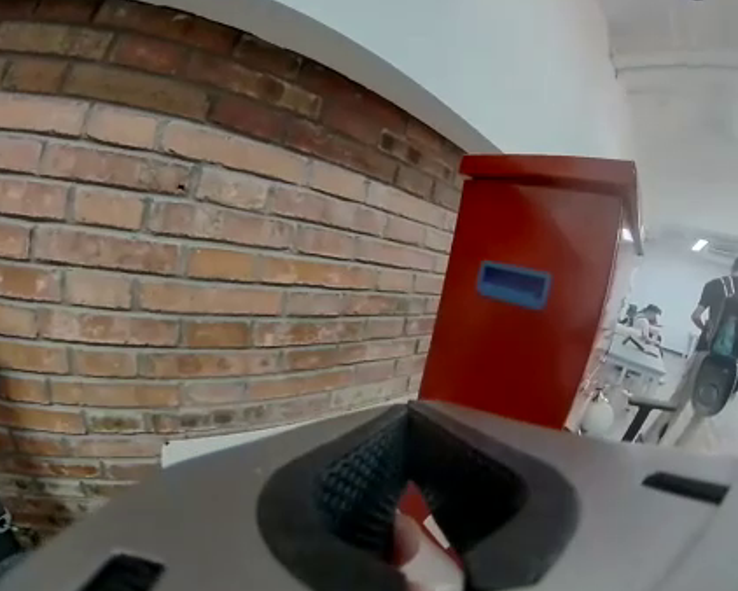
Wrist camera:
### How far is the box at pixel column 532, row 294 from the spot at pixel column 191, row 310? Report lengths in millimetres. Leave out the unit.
469

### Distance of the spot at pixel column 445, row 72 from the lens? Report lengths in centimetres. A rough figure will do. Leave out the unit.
35

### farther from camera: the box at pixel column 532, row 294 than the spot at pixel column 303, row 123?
No.

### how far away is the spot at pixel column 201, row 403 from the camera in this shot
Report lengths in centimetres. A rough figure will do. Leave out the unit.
43

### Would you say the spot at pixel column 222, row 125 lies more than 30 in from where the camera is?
No.

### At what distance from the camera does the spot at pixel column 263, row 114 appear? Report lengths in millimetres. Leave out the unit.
358

